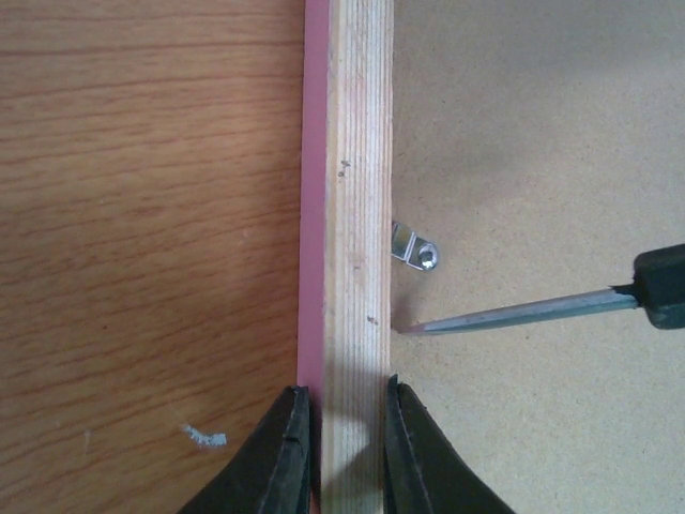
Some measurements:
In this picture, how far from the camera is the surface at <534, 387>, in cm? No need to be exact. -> Roughly 12cm from the viewpoint.
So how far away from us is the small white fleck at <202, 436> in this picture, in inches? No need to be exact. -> The small white fleck at <202, 436> sits about 4in away.
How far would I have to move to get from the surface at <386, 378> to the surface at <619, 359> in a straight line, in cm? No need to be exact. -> Best guess: 10cm.
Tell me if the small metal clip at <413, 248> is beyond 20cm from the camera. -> No
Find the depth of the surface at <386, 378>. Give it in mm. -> It's about 84mm away.
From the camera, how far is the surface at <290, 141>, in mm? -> The camera is 105mm from the surface at <290, 141>.
